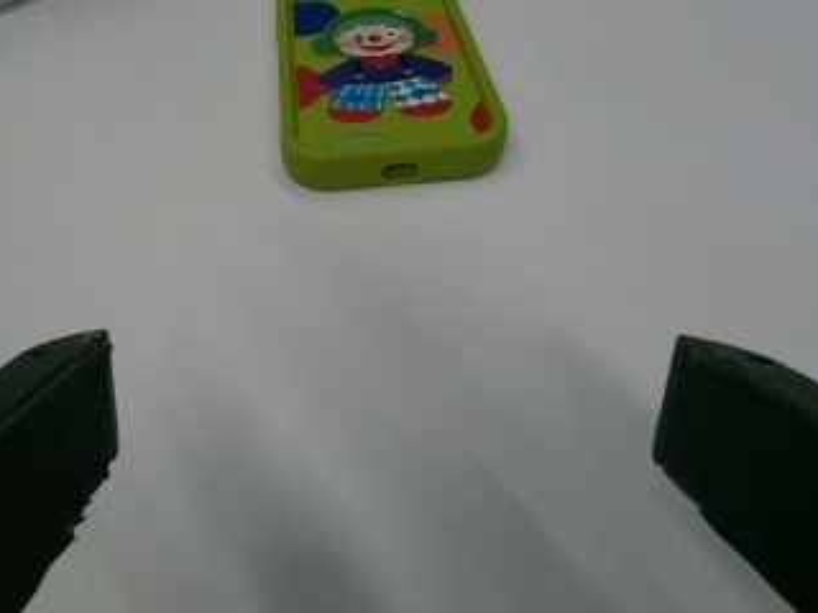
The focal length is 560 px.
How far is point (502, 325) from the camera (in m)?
0.15
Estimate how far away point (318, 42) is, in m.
0.22
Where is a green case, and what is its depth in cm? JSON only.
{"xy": [392, 108], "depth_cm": 19.0}
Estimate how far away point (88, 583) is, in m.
0.12
